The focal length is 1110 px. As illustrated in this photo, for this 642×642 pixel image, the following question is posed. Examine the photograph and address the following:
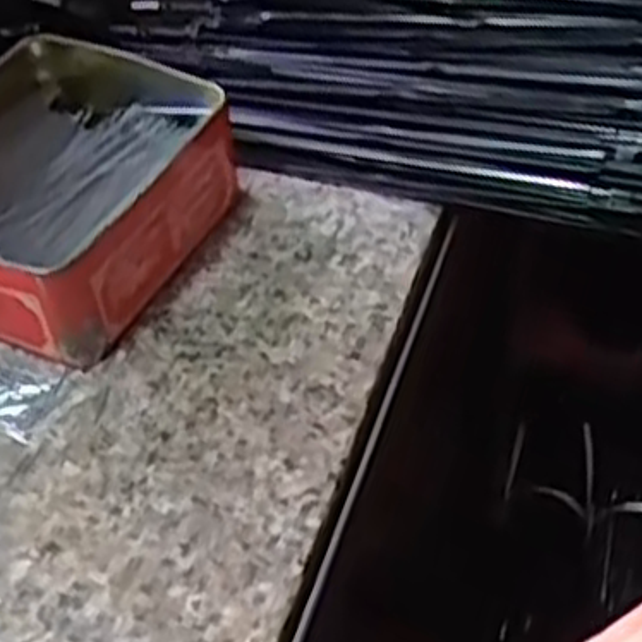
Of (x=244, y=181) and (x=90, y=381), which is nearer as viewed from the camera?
(x=90, y=381)

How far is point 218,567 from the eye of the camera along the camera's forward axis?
1.155 feet

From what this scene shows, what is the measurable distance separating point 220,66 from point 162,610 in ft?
0.913

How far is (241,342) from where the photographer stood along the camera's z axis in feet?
1.365

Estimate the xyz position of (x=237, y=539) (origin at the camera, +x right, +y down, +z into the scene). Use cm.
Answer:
(-2.7, 7.1, 35.8)

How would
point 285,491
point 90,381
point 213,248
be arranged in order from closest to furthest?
point 285,491 → point 90,381 → point 213,248

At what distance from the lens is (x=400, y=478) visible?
92.9cm

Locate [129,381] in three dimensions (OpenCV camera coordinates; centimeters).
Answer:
(-6.8, 2.2, 40.6)

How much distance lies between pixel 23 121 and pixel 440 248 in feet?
0.598

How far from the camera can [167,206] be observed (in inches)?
16.98

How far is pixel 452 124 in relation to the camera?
0.460 m

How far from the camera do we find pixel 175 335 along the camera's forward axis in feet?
1.381

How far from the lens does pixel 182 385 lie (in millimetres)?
403

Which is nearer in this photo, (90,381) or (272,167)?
(90,381)

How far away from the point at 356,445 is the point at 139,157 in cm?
15.1

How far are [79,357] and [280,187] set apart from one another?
0.116 m

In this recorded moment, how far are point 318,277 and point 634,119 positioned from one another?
0.141 meters

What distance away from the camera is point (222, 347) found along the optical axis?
415 millimetres

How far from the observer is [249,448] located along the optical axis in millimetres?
384

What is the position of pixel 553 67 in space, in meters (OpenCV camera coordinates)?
(0.099, -0.107, 0.469)

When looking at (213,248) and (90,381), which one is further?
(213,248)

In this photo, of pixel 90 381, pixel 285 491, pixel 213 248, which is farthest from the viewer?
pixel 213 248

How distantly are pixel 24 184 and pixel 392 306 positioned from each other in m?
0.152
